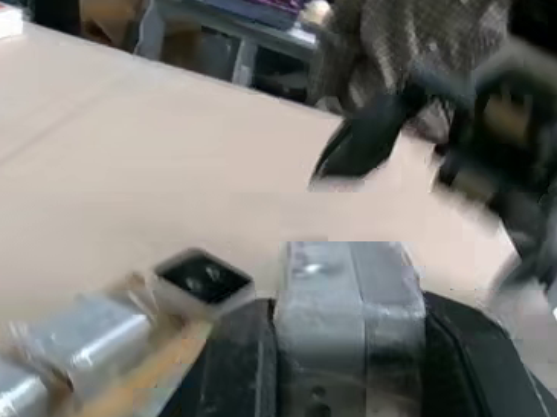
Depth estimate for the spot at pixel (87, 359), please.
18.7cm

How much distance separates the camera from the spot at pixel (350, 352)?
8.5cm

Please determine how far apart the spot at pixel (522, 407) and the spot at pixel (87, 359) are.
15.2cm

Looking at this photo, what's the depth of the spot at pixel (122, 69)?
67.0cm

